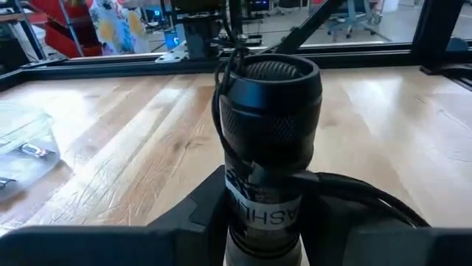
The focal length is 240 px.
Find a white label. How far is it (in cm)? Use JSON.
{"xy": [271, 217], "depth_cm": 7.7}
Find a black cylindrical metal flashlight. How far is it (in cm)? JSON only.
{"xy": [271, 96], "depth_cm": 6.1}
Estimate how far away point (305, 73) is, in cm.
6.9
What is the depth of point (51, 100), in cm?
39.5
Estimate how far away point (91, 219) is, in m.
0.179
